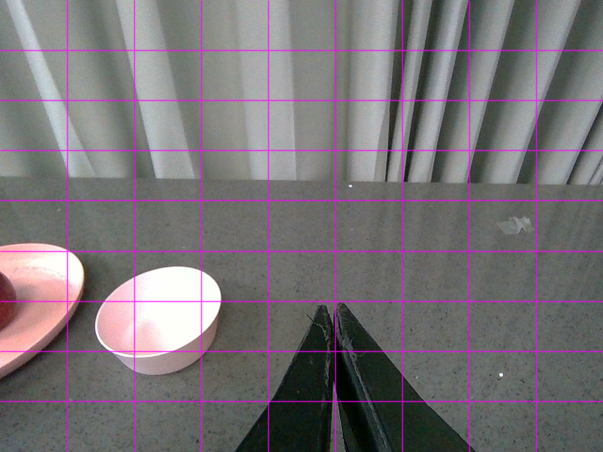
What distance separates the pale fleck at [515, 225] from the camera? 567 millimeters
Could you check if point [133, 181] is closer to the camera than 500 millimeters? no
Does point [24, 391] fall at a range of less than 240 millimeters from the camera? no
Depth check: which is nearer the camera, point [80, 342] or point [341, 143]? point [80, 342]
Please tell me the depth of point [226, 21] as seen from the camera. 563 millimeters
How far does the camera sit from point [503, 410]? 322 millimeters
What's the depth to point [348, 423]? 84 millimeters
